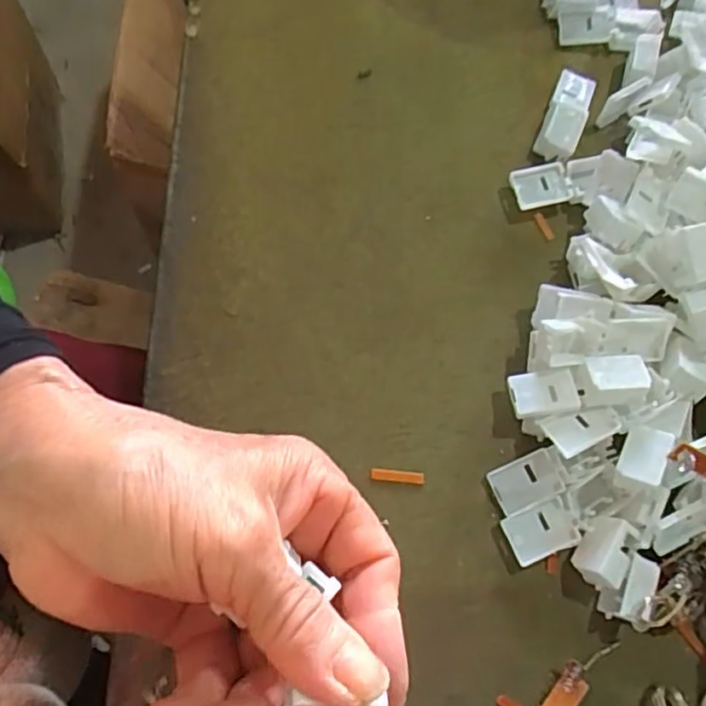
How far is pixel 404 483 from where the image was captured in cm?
26.3

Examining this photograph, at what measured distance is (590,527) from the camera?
25.8cm

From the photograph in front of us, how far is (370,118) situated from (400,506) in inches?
7.39

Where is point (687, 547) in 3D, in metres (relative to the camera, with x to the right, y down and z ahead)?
(0.136, 0.079, 0.257)

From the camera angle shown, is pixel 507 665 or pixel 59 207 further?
pixel 59 207

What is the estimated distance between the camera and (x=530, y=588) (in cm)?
25.8

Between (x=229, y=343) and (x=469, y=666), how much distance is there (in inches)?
6.37

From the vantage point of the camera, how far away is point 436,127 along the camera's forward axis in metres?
0.32

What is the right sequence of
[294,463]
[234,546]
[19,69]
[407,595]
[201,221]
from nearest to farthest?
[234,546]
[294,463]
[407,595]
[201,221]
[19,69]

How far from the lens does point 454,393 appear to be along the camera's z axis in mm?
277

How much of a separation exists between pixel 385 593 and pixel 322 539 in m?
0.03

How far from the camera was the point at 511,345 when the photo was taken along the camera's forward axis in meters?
0.29

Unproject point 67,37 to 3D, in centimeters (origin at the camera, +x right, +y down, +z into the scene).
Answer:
(-53.1, -58.8, 117.6)

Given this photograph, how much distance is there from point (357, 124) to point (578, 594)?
23.5 centimetres

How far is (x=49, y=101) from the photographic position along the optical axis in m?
0.95

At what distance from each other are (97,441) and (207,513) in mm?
37

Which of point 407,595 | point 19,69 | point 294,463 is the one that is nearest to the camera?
point 294,463

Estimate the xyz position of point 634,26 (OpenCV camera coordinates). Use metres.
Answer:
(0.153, -0.177, 0.343)

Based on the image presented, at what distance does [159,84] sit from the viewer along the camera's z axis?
0.88 meters

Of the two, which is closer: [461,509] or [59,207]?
[461,509]

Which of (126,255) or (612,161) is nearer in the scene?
(612,161)

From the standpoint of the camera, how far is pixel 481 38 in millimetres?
336

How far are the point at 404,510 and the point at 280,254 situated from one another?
12.4 centimetres
